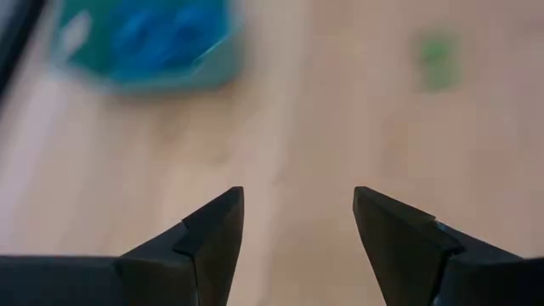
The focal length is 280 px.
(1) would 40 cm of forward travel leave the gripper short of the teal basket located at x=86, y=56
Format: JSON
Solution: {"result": false}
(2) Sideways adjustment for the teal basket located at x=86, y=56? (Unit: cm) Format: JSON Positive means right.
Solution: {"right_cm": -18.8}
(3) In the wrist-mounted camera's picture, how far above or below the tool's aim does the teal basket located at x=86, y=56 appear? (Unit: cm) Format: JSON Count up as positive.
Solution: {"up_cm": 5.6}
